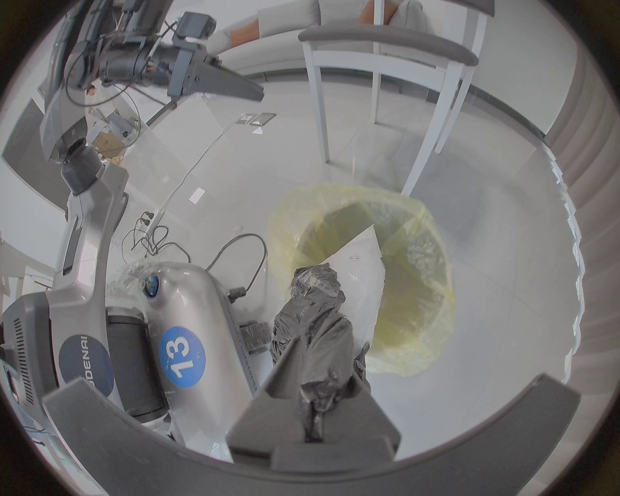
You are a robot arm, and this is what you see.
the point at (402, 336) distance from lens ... 18.2 cm
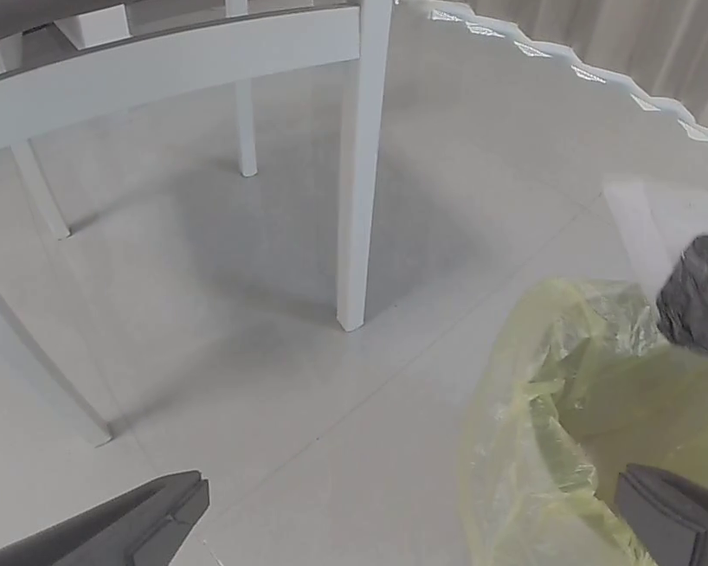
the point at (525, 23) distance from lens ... 130.4 cm
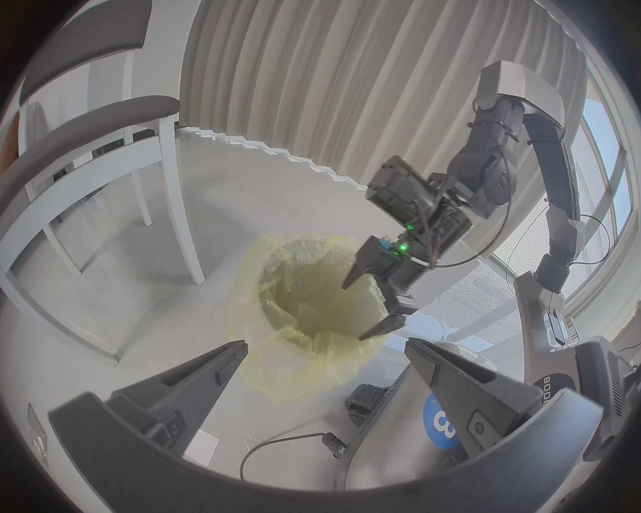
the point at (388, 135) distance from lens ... 100.8 cm
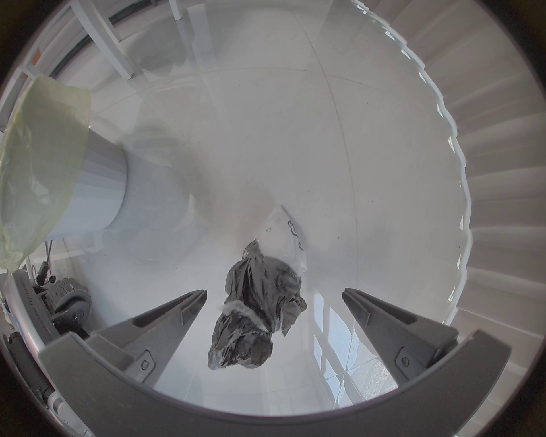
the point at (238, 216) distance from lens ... 23.4 cm
